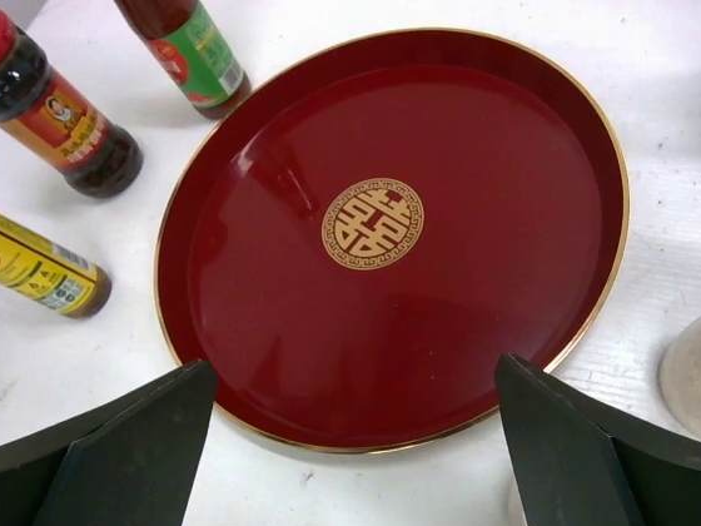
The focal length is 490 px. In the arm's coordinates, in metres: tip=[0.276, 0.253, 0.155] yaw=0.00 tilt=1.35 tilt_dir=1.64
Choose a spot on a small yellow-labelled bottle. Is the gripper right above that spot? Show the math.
Small yellow-labelled bottle: at (8, 253)
Spot straight below the gripper: (426, 439)
Error right in the image ≈ -0.244 m
Error up in the image ≈ 0.118 m
Image right, in the arm's axes = (cos(yaw), sin(yaw)) = (cos(0.00), sin(0.00)) = (1.000, 0.000)
Image up, in the arm's axes = (-sin(yaw), cos(yaw)) = (0.000, 1.000)
Move = error right × image right + error up × image up = -0.244 × (1.000, 0.000) + 0.118 × (0.000, 1.000) = (-0.244, 0.118) m
New position = tip + move = (0.276, 0.253) + (-0.244, 0.118) = (0.032, 0.371) m
Length of the move = √((-0.244)² + 0.118²) = 0.271 m
Lined up (within 0.02 m)? 0.271 ≥ 0.02, so no
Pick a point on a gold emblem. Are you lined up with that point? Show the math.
Gold emblem: at (372, 226)
Spot straight below the gripper: (426, 439)
Error right in the image ≈ -0.029 m
Error up in the image ≈ 0.143 m
Image right, in the arm's axes = (cos(yaw), sin(yaw)) = (cos(0.00), sin(0.00)) = (1.000, 0.000)
Image up, in the arm's axes = (-sin(yaw), cos(yaw)) = (0.000, 1.000)
Move = error right × image right + error up × image up = -0.029 × (1.000, 0.000) + 0.143 × (0.000, 1.000) = (-0.029, 0.143) m
New position = tip + move = (0.276, 0.253) + (-0.029, 0.143) = (0.247, 0.396) m
Length of the move = √((-0.029)² + 0.143²) = 0.146 m
Lined up (within 0.02 m)? 0.146 ≥ 0.02, so no
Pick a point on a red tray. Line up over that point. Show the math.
Red tray: at (402, 218)
Spot straight below the gripper: (426, 439)
Error right in the image ≈ -0.009 m
Error up in the image ≈ 0.144 m
Image right, in the arm's axes = (cos(yaw), sin(yaw)) = (cos(0.00), sin(0.00)) = (1.000, 0.000)
Image up, in the arm's axes = (-sin(yaw), cos(yaw)) = (0.000, 1.000)
Move = error right × image right + error up × image up = -0.009 × (1.000, 0.000) + 0.144 × (0.000, 1.000) = (-0.009, 0.144) m
New position = tip + move = (0.276, 0.253) + (-0.009, 0.144) = (0.267, 0.397) m
Length of the move = √((-0.009)² + 0.144²) = 0.144 m
Lined up already (within 0.02 m)? 0.144 ≥ 0.02, so no
